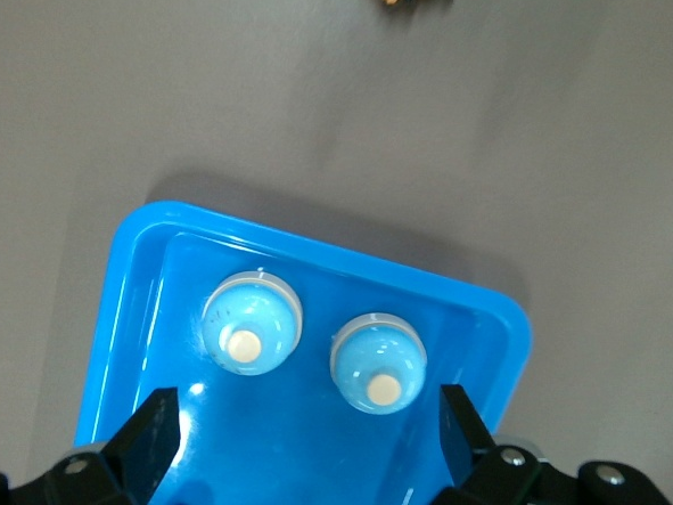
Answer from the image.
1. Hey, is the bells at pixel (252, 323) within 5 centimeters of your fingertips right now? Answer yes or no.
no
